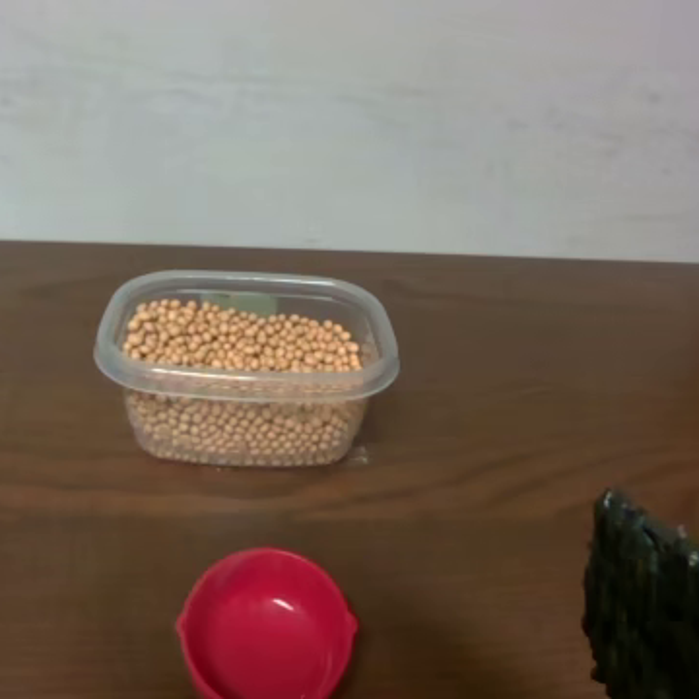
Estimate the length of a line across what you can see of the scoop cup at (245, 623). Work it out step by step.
Real size ≈ 6.8 cm
Opposite edges: (177, 623), (358, 623)
Apparent size = 358 - 177 = 181 px
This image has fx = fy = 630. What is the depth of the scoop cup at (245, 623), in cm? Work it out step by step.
Depth = focal length × real size / apparent size = 630 × 6.8 / 181 = 23.7 cm
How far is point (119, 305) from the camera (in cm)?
35.8
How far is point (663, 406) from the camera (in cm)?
41.9
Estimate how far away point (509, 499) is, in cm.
34.0
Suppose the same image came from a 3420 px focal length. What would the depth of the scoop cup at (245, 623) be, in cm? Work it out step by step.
Depth = focal length × real size / apparent size = 3420 × 6.8 / 181 = 128.5 cm
